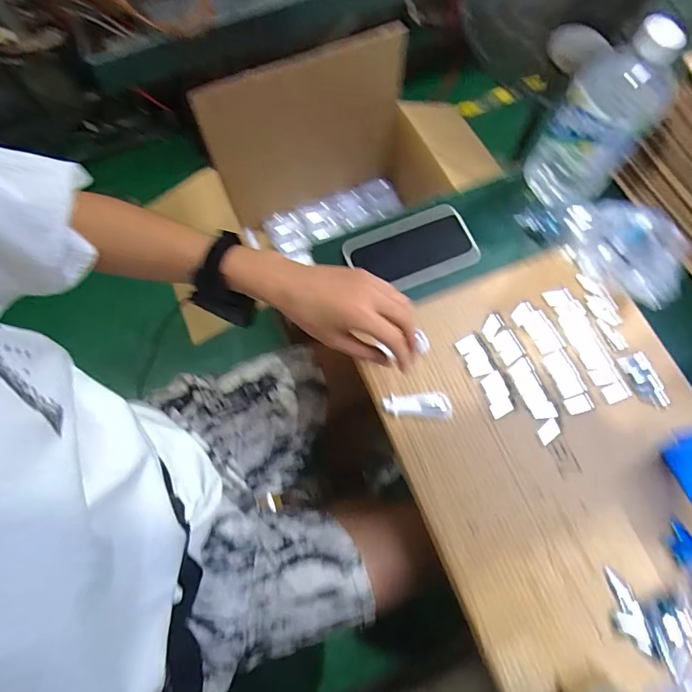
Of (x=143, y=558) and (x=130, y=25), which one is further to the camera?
(x=130, y=25)

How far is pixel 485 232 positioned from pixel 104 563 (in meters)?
0.55

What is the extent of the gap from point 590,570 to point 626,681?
10.0cm

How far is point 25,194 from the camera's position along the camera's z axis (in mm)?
329

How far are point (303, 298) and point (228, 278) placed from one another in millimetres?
76

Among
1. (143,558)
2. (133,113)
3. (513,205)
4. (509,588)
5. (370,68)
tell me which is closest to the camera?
(143,558)

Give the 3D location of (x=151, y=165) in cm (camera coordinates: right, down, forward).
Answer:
(-70.7, -65.3, 159.8)

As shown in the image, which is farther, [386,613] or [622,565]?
[386,613]

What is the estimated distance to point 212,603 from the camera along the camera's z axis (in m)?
0.53

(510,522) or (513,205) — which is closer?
(510,522)

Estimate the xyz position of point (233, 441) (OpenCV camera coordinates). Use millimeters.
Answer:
(-161, 137, 637)

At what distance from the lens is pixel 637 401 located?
1.716 feet

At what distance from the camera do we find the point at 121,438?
0.41 m

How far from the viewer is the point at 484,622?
0.46 meters

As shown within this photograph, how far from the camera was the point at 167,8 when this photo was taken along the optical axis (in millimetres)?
1089

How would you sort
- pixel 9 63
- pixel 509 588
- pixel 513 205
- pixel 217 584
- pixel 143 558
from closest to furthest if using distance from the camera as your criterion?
pixel 143 558 → pixel 509 588 → pixel 217 584 → pixel 513 205 → pixel 9 63

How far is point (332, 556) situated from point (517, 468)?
0.873ft

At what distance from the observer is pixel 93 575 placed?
1.013ft

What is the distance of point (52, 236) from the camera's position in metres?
0.36

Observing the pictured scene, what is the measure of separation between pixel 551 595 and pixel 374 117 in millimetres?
848

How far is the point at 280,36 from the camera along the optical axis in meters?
1.14

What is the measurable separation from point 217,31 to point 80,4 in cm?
35.5

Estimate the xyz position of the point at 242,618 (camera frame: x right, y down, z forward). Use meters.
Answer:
(-0.125, 0.327, 0.537)
